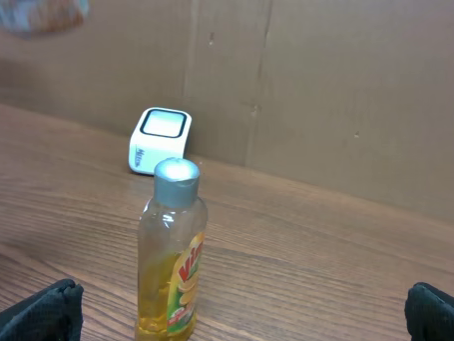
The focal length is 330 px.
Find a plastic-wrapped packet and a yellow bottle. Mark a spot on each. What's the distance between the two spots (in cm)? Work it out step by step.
Plastic-wrapped packet: at (27, 16), depth ≈ 21.2 cm
Yellow bottle: at (173, 221), depth ≈ 22.2 cm
Difference across the image ≈ 16.6 cm
Depth difference = 22.2 − 21.2 = 1.0 cm
Distance = √(difference across the image² + depth difference²) = √(16.6² + 1.0²) = 16.6 cm
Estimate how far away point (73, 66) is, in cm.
69.1
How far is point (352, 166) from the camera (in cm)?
60.4
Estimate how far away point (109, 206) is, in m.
0.453
